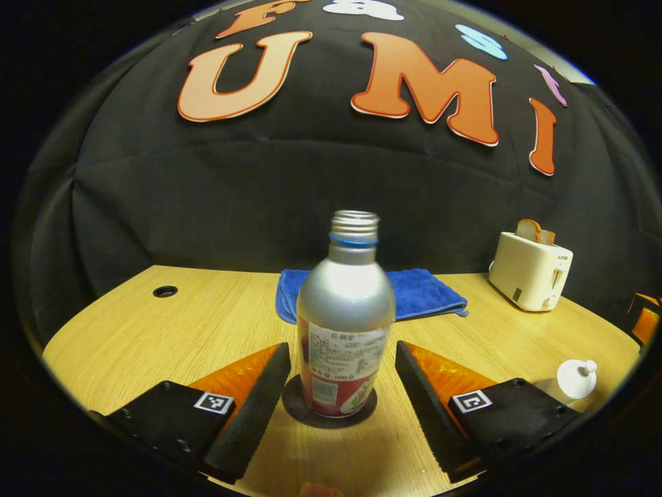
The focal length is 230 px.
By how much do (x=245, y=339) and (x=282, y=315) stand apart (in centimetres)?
6.9

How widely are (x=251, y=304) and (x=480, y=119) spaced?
0.631 m

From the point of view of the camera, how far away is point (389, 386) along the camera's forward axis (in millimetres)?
172

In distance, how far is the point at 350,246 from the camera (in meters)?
0.099

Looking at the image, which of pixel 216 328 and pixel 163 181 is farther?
pixel 163 181

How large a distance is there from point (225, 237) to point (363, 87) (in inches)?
17.12

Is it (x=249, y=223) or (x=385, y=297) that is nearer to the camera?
(x=385, y=297)

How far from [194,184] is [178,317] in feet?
0.907

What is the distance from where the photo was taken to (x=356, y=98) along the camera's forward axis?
0.321 metres

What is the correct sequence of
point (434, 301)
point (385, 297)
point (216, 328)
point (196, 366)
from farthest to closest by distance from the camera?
point (434, 301)
point (216, 328)
point (196, 366)
point (385, 297)

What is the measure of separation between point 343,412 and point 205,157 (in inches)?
18.46

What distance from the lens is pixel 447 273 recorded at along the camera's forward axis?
1.574 ft

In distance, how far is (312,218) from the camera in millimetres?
410

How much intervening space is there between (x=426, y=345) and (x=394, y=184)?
32.5 cm

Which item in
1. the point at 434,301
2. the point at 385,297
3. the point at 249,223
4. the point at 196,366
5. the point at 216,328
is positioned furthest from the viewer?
the point at 249,223

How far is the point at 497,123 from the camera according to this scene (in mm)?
359

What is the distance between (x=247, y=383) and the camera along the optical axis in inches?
3.52

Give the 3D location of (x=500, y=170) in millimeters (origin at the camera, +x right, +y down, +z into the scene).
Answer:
(426, -231, 404)

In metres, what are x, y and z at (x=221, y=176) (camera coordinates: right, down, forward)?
(-0.206, -0.153, 0.355)

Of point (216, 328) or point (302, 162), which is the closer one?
point (216, 328)

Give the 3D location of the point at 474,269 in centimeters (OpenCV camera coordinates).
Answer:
(37.5, 6.1, 48.9)

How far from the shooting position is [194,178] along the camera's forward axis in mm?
347

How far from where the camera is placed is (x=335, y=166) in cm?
38.0
